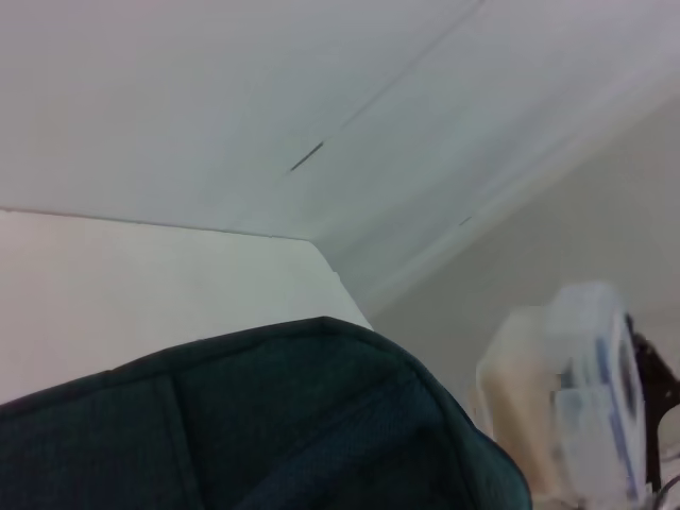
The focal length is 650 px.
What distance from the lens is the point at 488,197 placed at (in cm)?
125.1

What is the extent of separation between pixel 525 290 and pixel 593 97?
679 mm

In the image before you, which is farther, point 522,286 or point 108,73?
point 522,286

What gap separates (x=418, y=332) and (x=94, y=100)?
4.594 feet

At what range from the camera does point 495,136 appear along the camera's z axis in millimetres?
917

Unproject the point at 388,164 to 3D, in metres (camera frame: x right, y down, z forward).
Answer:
(0.066, -0.114, 0.780)

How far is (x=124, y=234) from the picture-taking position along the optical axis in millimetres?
549

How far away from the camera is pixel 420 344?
1.724 metres

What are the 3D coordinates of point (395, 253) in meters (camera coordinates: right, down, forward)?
(0.118, -0.009, 1.222)

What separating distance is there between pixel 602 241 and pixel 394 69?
44.29 inches

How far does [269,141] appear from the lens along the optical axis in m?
0.571

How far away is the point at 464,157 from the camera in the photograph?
92.8 centimetres

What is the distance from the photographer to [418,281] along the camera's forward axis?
165.9 centimetres

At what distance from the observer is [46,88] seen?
37.4 centimetres

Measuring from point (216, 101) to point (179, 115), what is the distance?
1.16 inches

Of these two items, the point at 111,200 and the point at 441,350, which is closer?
the point at 111,200

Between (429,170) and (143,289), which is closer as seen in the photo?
(143,289)
